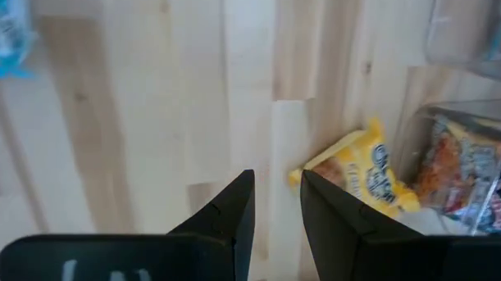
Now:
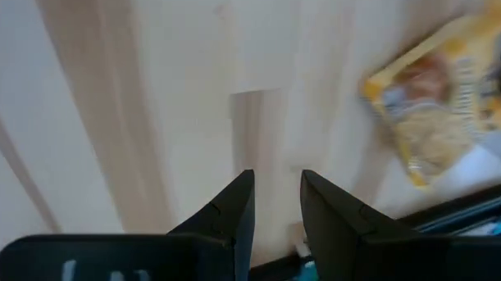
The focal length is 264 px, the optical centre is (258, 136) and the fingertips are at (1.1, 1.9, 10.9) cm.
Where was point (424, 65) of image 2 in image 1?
[327, 166]
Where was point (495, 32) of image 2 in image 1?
[370, 145]
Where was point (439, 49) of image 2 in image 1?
[336, 155]
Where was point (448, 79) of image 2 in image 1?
[342, 177]
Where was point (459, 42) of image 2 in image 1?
[349, 150]
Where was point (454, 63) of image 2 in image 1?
[346, 166]
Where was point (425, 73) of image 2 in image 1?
[326, 172]
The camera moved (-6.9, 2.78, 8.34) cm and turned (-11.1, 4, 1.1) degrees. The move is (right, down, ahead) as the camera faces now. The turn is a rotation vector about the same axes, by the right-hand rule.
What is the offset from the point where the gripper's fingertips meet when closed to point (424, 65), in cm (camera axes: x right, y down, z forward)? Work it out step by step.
Same point in image 1: (327, 166)
Lens distortion: small
With the camera's turn undone = (327, 166) rotated by (11.1, -4, -1.1) degrees = (307, 113)
Disparity in x = 307 − 424 = -117 px
Pixels from centre = 307 − 258 = 49 px
Depth = (focal length × move right − pixels from centre × move ahead) / disparity = (264 × (-6.9) − 49 × 8.34) / (-117) = (-1821.6 − 408.66) / (-117) = -2230.26 / (-117) = 19.1 cm
Right of the camera ≈ 12.1 cm
Down from the camera ≈ -5.3 cm
Offset = (right, down, depth) − fingertips = (12.1, -5.3, 19.1) − (1.1, 1.9, 10.9) = (11.0, -7.2, 8.2) cm
Between the fingers? no
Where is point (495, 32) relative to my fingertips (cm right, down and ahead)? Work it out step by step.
Same point in image 1: (370, 145)
Lens distortion: small
With the camera's turn undone = (370, 145) rotated by (11.1, -4, -1.1) degrees = (350, 92)
Disparity in x = 350 − 495 = -145 px
Pixels from centre = 350 − 258 = 92 px
Depth = (focal length × move right − pixels from centre × move ahead) / disparity = (264 × (-6.9) − 92 × 8.34) / (-145) = (-1821.6 − 767.28) / (-145) = -2588.88 / (-145) = 17.9 cm
Right of the camera ≈ 16.3 cm
Down from the camera ≈ -7.2 cm
Offset = (right, down, depth) − fingertips = (16.3, -7.2, 17.9) − (1.1, 1.9, 10.9) = (15.2, -9.1, 7.0) cm
Between the fingers? no
